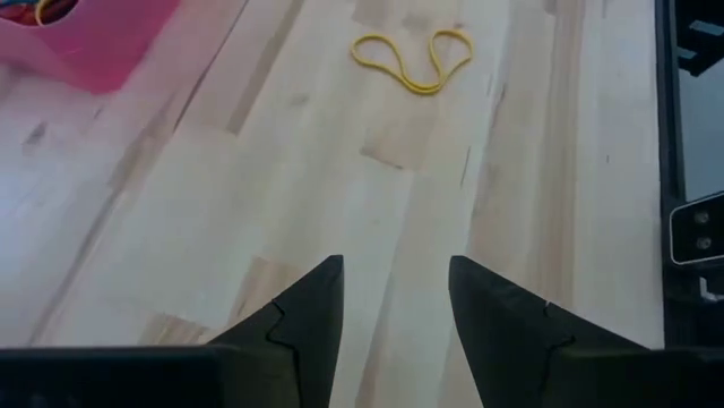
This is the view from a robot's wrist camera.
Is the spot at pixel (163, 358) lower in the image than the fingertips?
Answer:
yes
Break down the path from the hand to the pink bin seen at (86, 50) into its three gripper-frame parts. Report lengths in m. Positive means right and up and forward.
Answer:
[-0.191, 0.071, 0.158]
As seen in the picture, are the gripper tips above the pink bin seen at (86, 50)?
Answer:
no
